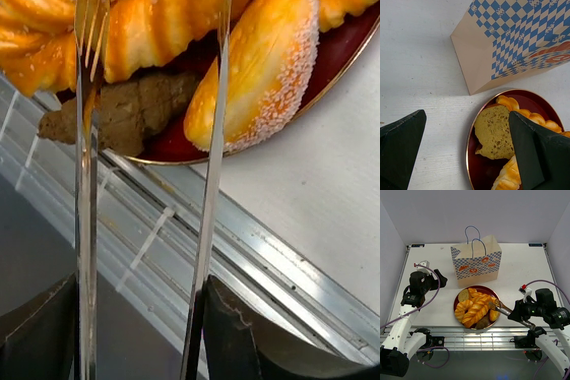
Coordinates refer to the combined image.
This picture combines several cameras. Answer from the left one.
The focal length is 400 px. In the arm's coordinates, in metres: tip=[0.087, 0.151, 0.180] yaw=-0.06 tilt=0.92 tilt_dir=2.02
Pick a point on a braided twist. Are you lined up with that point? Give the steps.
Braided twist: at (138, 18)
Going straight down, the gripper lands at: (275, 236)
Offset right in the picture ~ -0.068 m
Offset up in the picture ~ 0.140 m
Picture right, in the arm's axes = (cos(yaw), sin(yaw)) = (cos(-0.06), sin(-0.06)) = (0.998, -0.060)
Picture up, in the arm's axes = (-sin(yaw), cos(yaw)) = (0.060, 0.998)
Move = offset right * picture right + offset up * picture up = -0.068 * (0.998, -0.060) + 0.140 * (0.060, 0.998) = (-0.059, 0.144) m
Target = tip + move = (0.087, 0.151) + (-0.059, 0.144) = (0.028, 0.295) m
Distance to move = sqrt((-0.059)**2 + 0.144**2) = 0.156 m
Lined up (within 0.02 m)? 0.156 >= 0.02, so no
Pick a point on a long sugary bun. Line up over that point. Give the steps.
Long sugary bun: at (260, 68)
Going straight down, the gripper lands at: (275, 236)
Offset right in the picture ~ 0.009 m (measured in the arm's xy plane; from this camera angle, the point appears left of the landing spot)
Offset up in the picture ~ 0.101 m
Picture right, in the arm's axes = (cos(yaw), sin(yaw)) = (cos(-0.06), sin(-0.06)) = (0.998, -0.060)
Picture up, in the arm's axes = (-sin(yaw), cos(yaw)) = (0.060, 0.998)
Move = offset right * picture right + offset up * picture up = 0.009 * (0.998, -0.060) + 0.101 * (0.060, 0.998) = (0.015, 0.100) m
Target = tip + move = (0.087, 0.151) + (0.015, 0.100) = (0.102, 0.251) m
Distance to move = sqrt(0.015**2 + 0.100**2) = 0.101 m
Lined up before moving (within 0.02 m)? 0.101 >= 0.02, so no
